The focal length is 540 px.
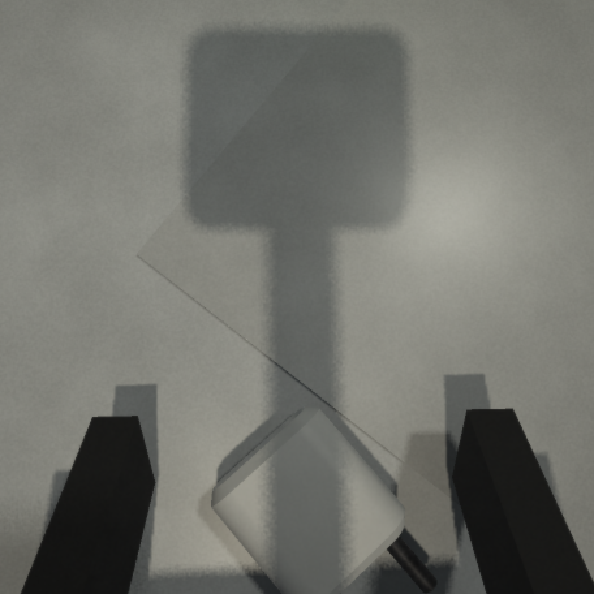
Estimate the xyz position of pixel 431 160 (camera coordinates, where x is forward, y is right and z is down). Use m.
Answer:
(0.150, 0.037, -0.038)

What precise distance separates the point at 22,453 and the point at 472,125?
148 mm

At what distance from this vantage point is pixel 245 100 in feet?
0.497

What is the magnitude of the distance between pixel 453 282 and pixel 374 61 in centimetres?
6.6

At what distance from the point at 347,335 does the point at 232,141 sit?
6.2cm

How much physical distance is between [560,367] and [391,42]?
10.2 centimetres

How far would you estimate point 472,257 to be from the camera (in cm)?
14.7

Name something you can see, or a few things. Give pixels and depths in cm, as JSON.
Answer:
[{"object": "charger", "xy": [315, 517], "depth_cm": 12.1}]

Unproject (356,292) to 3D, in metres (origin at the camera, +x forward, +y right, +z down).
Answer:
(0.144, 0.016, -0.001)

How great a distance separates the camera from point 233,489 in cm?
12.1

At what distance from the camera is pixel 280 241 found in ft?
0.477

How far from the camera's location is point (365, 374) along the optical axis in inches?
5.57

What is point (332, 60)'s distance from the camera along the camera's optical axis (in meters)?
0.153

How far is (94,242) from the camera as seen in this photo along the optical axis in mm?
144

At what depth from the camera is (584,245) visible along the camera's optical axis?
0.148m
